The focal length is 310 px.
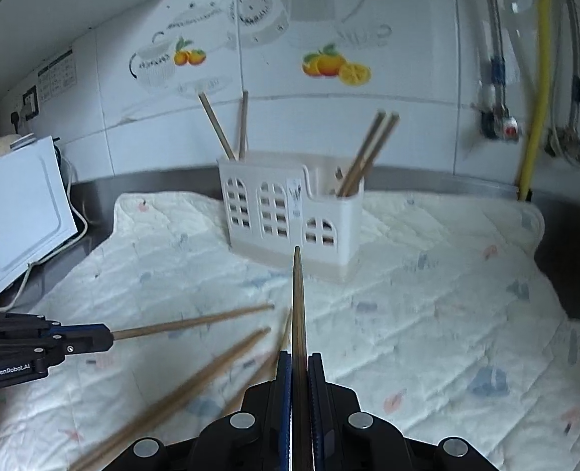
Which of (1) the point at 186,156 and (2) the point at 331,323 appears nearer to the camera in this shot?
(2) the point at 331,323

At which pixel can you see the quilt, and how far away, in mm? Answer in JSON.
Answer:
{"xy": [446, 324], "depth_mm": 291}

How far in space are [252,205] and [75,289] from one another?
312mm

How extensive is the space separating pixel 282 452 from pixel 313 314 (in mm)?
269

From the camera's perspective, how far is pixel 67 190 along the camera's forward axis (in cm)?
57.6

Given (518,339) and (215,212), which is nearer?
(518,339)

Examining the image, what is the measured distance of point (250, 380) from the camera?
0.246 m

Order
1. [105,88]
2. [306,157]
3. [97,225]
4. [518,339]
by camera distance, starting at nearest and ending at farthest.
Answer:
[518,339] → [306,157] → [105,88] → [97,225]

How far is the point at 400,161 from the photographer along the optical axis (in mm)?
445

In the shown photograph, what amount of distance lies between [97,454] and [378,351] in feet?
0.896

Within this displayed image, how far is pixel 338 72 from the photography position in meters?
0.412

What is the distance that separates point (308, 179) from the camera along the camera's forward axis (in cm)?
34.3

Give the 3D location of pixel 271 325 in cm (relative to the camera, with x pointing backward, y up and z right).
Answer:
(-31.2, -9.3, -2.0)

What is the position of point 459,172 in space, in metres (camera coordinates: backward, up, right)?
(-0.423, 0.106, 0.259)

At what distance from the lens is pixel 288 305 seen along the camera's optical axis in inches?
13.37

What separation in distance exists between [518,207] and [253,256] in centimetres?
41.0

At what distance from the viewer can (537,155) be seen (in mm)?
359

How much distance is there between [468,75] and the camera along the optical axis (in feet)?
1.164
